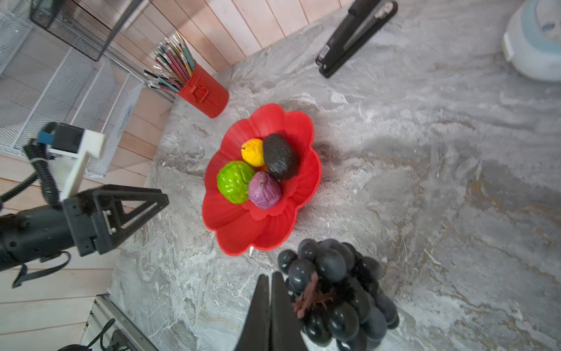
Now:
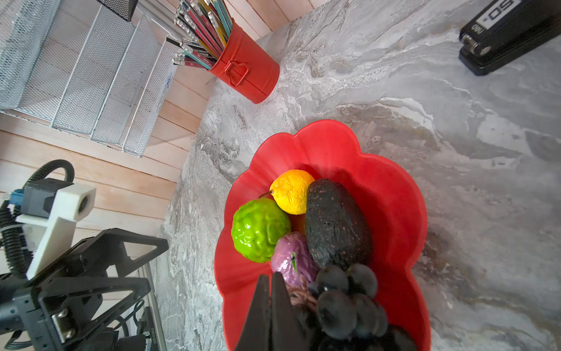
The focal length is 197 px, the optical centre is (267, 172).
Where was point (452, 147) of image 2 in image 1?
[323, 108]
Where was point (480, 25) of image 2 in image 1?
[320, 57]
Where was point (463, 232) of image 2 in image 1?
[333, 138]
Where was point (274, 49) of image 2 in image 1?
[222, 82]
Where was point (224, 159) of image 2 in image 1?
[191, 164]
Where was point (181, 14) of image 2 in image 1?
[160, 54]
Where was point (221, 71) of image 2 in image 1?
[188, 92]
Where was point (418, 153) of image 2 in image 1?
[312, 115]
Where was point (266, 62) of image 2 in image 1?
[220, 87]
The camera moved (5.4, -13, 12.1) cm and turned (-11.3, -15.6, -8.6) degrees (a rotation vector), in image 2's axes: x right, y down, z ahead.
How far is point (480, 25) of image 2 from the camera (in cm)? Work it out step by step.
Match in image 1: (320, 57)
Lens distortion: small, but non-square pixels can throw off triangulation
Depth ≈ 14.7 cm
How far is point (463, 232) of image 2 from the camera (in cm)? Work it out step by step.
Match in image 1: (333, 138)
Lens distortion: small
With the camera's turn undone = (333, 138) rotated by (11.3, 15.6, 8.6) degrees = (416, 105)
Disparity in y = 105 − 232 = -127 px
Pixels from centre = 105 − 172 = -67 px
Depth = (focal length × move down − pixels from centre × move ahead) ÷ disparity = (197 × (-13) − (-67) × 12.1) ÷ (-127) = (-2561 − (-810.7)) ÷ (-127) = -1750.3 ÷ (-127) = 13.8 cm
